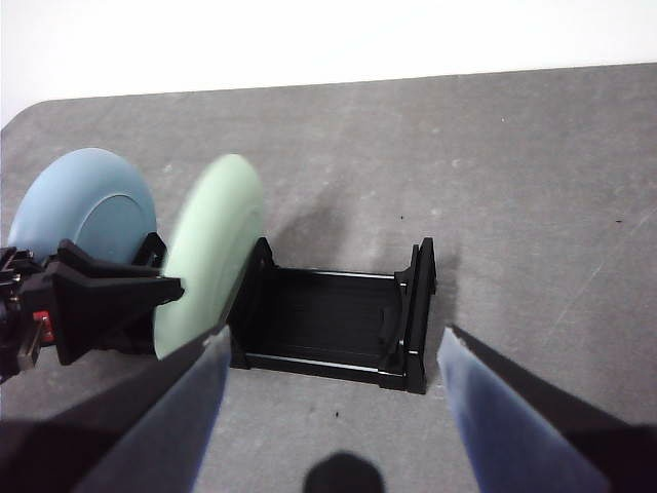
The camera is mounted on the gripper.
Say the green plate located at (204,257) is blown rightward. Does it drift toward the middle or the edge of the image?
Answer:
The middle
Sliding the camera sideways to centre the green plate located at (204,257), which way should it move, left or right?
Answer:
Left
